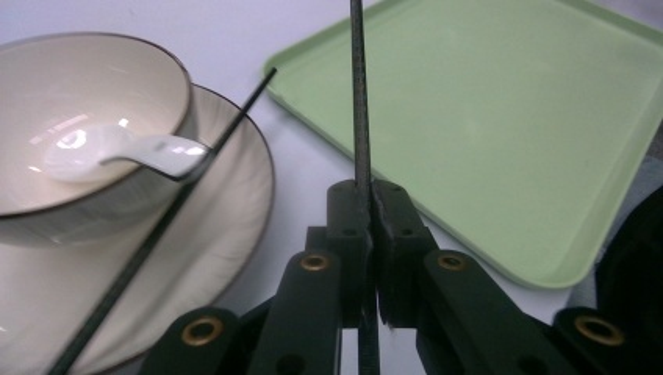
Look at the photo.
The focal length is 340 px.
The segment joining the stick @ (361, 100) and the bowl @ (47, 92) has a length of eighteen centimetres.
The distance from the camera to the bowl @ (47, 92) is eighteen centimetres.
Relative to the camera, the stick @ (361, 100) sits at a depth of twelve centimetres.
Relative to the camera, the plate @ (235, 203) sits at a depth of twenty centimetres.
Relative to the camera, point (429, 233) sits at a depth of eight centimetres.
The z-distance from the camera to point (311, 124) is twenty-four centimetres.
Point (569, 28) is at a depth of thirty-seven centimetres.
